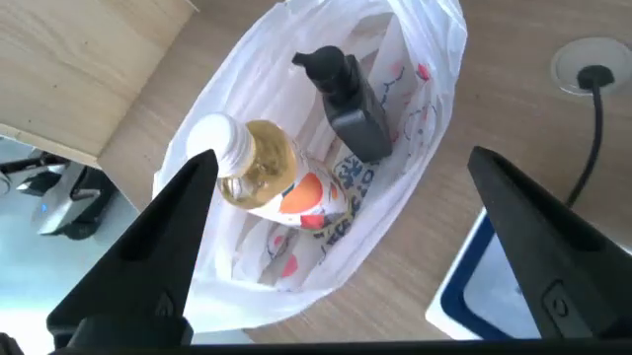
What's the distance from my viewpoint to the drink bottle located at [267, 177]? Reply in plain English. It's about 220 mm away.
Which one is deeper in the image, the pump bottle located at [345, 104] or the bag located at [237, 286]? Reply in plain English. The farther one is the bag.
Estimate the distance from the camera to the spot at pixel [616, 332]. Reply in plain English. 61 mm from the camera.
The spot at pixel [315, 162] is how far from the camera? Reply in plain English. I'd estimate 272 mm.
